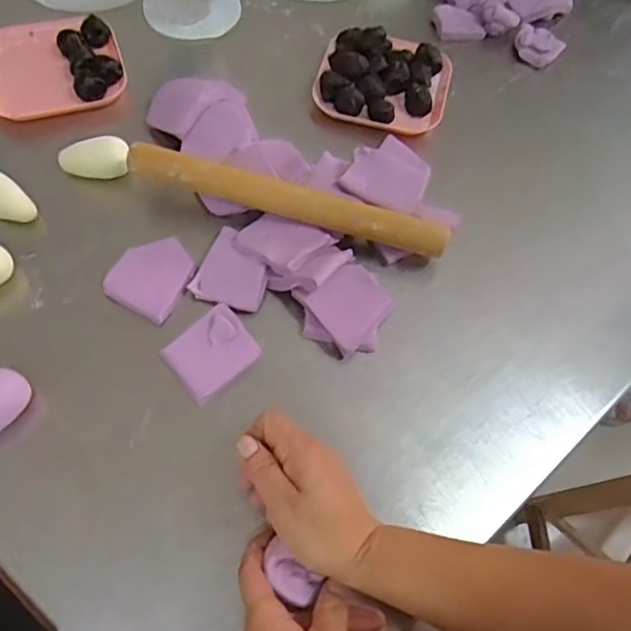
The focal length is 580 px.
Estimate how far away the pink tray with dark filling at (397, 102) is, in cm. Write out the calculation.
Endpoints: (311, 86), (450, 86)
Actual size ~ 15.8 cm
Size in the image = 450 - 311 = 139 px
Distance from the camera = focal length * actual size / size in the image = 580 * 15.8 / 139 = 65.9 cm
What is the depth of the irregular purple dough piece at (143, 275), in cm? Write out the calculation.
Endpoints: (174, 236), (131, 310)
Actual size ~ 7.7 cm
Size in the image = sqrt((174 - 131)**2 + (310 - 236)**2) = 86 px
Distance from the camera = focal length * actual size / size in the image = 580 * 7.7 / 86 = 51.9 cm
